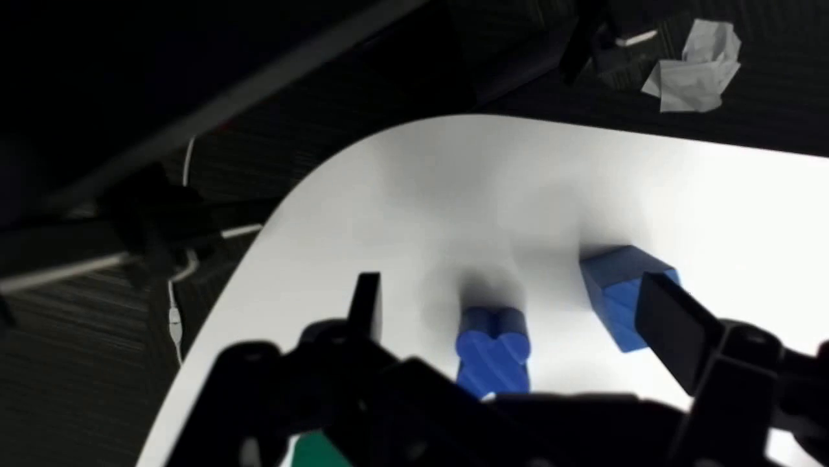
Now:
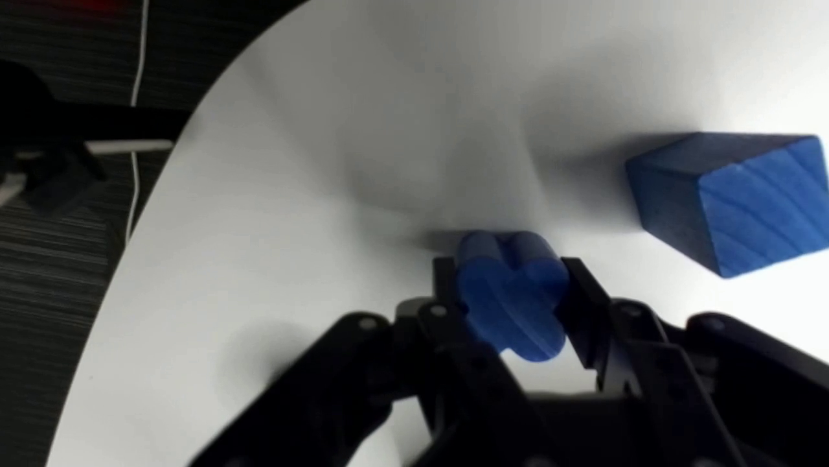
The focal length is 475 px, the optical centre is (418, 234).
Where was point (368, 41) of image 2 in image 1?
[404, 170]
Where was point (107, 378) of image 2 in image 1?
[195, 393]
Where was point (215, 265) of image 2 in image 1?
[284, 315]
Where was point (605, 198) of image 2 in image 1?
[564, 286]
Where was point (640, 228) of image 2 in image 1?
[589, 308]
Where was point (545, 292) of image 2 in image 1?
[513, 352]
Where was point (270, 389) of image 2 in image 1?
on the gripper
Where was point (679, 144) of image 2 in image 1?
[613, 254]
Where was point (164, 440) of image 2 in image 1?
hidden
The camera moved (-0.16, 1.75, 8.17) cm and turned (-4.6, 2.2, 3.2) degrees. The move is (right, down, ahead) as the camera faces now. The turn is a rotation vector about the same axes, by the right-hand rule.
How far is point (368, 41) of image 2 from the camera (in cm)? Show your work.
Same point in image 1: (404, 170)
Lens distortion: small
Corrected for the turn = (404, 170) rotated by (4.6, -2.2, -3.2) degrees = (381, 132)
Parallax in y = 132 - 41 = 91 px
Pixels from centre = 132 - 234 = -102 px
Depth = (focal length * move down - pixels from centre * move ahead) / parallax = (475 * 1.75 - (-102) * 8.17) / 91 = (831.25 - (-833.34)) / 91 = 1664.59 / 91 = 18.3 cm
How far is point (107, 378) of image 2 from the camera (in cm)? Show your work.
Same point in image 1: (195, 393)
Lens distortion: small
Corrected for the turn = (195, 393) rotated by (4.6, -2.2, -3.2) degrees = (186, 367)
Parallax in x = 186 - 107 = 79 px
Pixels from centre = 186 - 418 = -232 px
Depth = (focal length * move right - pixels from centre * move ahead) / parallax = (475 * (-0.16) - (-232) * 8.17) / 79 = (-76 - (-1895.44)) / 79 = 1819.44 / 79 = 23.0 cm
